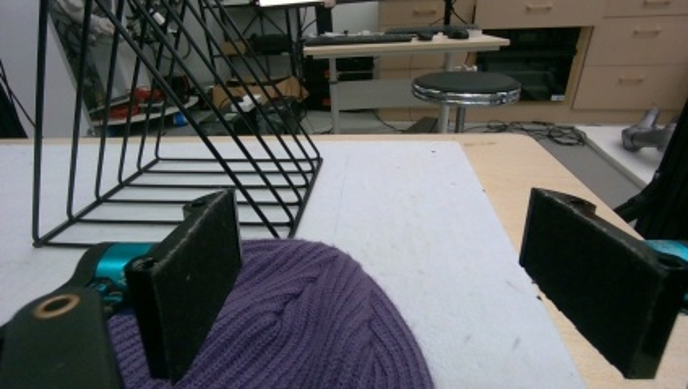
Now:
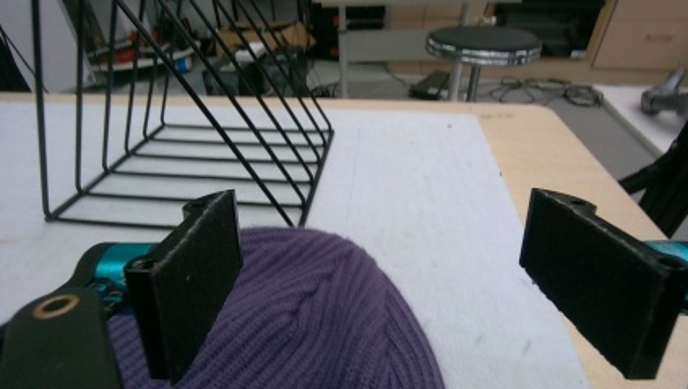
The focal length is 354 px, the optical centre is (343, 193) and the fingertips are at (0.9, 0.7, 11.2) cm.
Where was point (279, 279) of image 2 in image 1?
[265, 284]
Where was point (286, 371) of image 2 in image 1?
[269, 371]
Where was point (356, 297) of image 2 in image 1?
[340, 296]
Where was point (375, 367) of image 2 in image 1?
[359, 355]
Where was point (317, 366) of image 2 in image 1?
[300, 364]
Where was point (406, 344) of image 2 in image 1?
[391, 338]
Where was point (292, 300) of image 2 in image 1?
[277, 302]
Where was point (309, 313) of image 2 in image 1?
[293, 314]
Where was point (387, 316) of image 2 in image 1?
[371, 313]
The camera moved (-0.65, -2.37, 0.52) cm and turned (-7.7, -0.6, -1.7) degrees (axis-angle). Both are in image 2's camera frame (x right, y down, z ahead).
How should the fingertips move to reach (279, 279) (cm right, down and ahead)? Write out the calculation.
Same point in image 1: (265, 284)
Lens distortion: small
Without the rotation = (265, 284) rotated by (7.7, 0.6, 1.7) degrees = (269, 232)
Shift in y = 232 - 279 = -47 px
Pixels from centre = 232 - 193 = 39 px
Depth = (focal length * move down - pixels from centre * move ahead) / shift = (354 * (-2.37) - 39 * 0.52) / (-47) = (-838.98 - 20.28) / (-47) = -859.26 / (-47) = 18.3 cm
Right of the camera = (x - centre x) * depth / focal length = (279 - 343) * 18.3 / 354 = -3.3 cm
Down from the camera = (y - centre y) * depth / focal length = (279 - 193) * 18.3 / 354 = 4.4 cm
From the fingertips = (right, down, depth) - fingertips = (-3.3, 4.4, 18.3) - (0.9, 0.7, 11.2) = (-4.2, 3.7, 7.1) cm
If I closed now, would that point be between the fingertips? no
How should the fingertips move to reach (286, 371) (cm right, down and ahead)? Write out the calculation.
Same point in image 1: (269, 371)
Lens distortion: small
Without the rotation = (269, 371) rotated by (7.7, 0.6, 1.7) degrees = (273, 313)
Shift in y = 313 - 371 = -58 px
Pixels from centre = 313 - 193 = 120 px
Depth = (focal length * move down - pixels from centre * move ahead) / shift = (354 * (-2.37) - 120 * 0.52) / (-58) = (-838.98 - 62.4) / (-58) = -901.38 / (-58) = 15.5 cm
Right of the camera = (x - centre x) * depth / focal length = (286 - 343) * 15.5 / 354 = -2.5 cm
Down from the camera = (y - centre y) * depth / focal length = (371 - 193) * 15.5 / 354 = 7.8 cm
From the fingertips = (right, down, depth) - fingertips = (-2.5, 7.8, 15.5) - (0.9, 0.7, 11.2) = (-3.4, 7.1, 4.3) cm
If I closed now, would that point be between the fingertips? no
